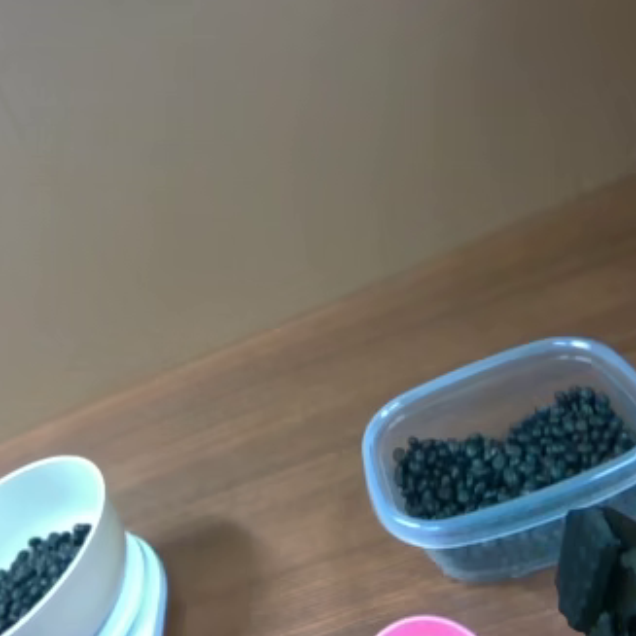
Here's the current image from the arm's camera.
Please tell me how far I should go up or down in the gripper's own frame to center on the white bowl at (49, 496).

26.8cm down

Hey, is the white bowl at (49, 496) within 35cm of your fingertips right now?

No

